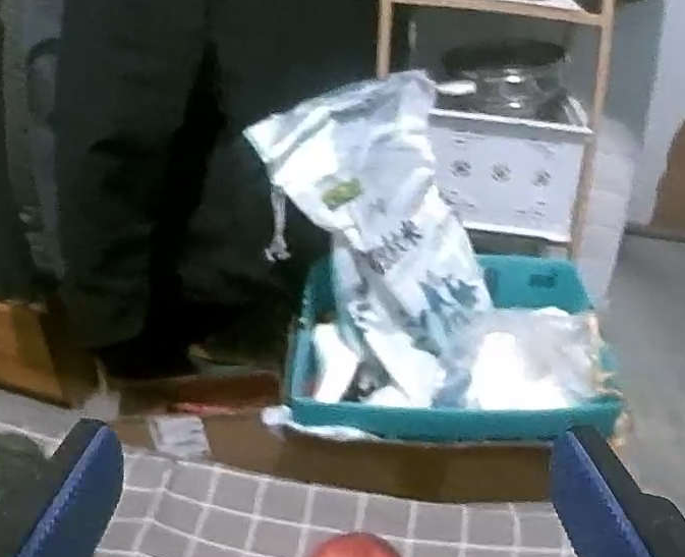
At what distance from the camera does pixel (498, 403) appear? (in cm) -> Estimated at 63.1 centimeters.
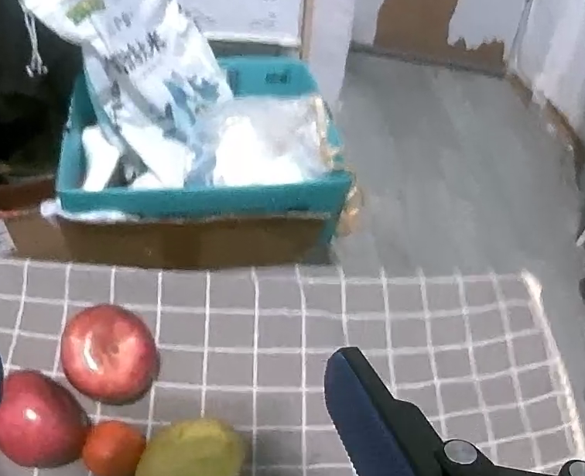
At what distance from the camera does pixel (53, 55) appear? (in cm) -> Estimated at 54.1 centimeters.
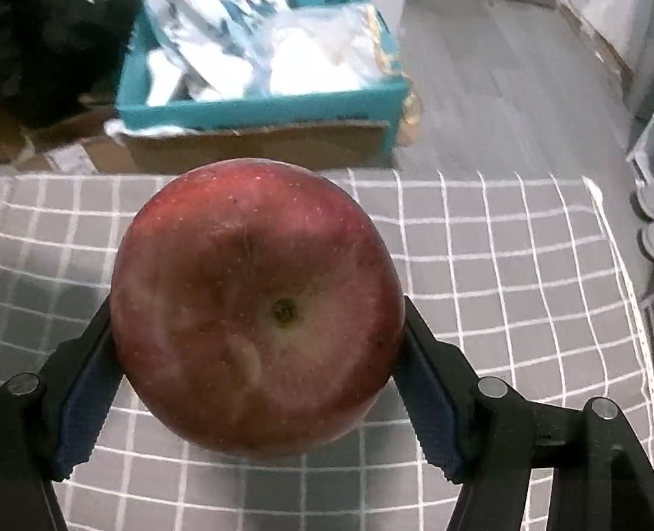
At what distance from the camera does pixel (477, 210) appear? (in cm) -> Estimated at 35.4 centimeters.
